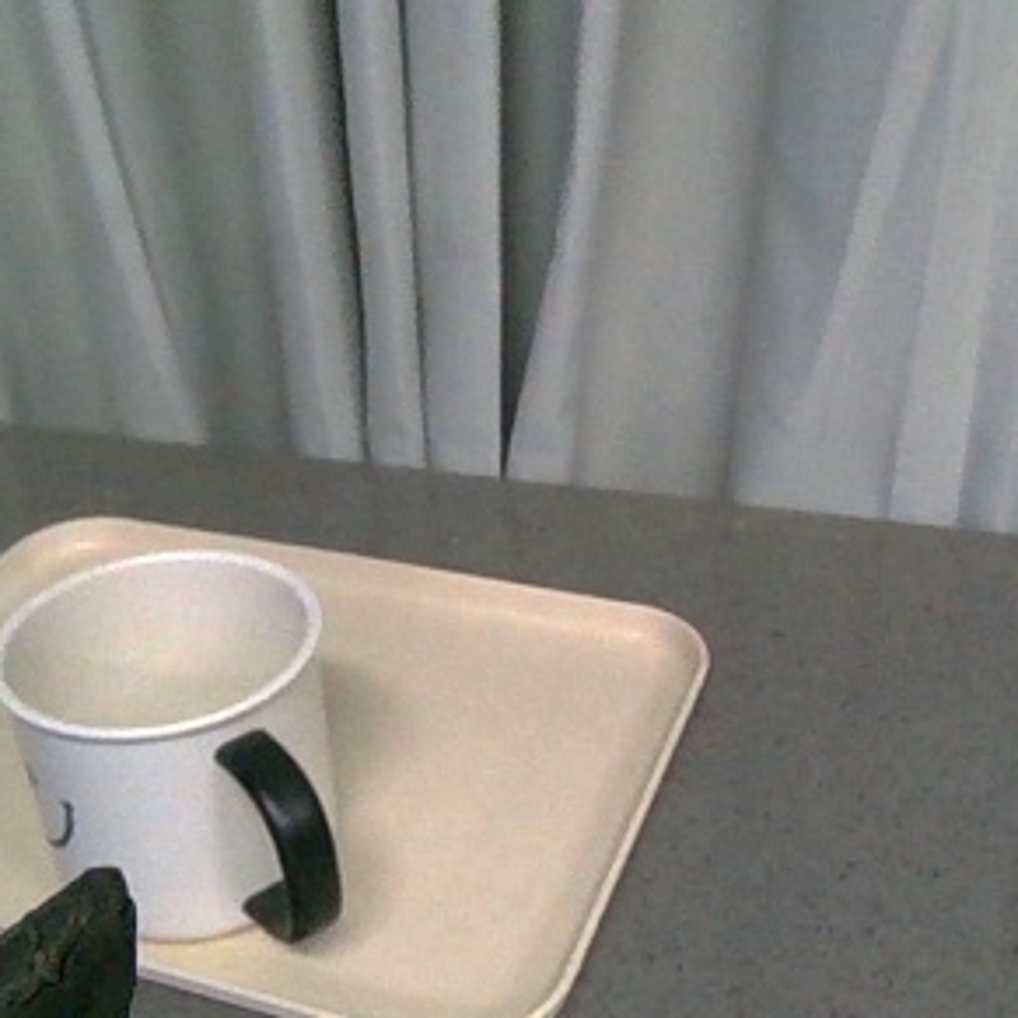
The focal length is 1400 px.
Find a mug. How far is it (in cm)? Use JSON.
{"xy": [159, 683], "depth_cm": 45.8}
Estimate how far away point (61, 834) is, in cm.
40.5
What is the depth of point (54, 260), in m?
0.689
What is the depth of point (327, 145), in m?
0.605
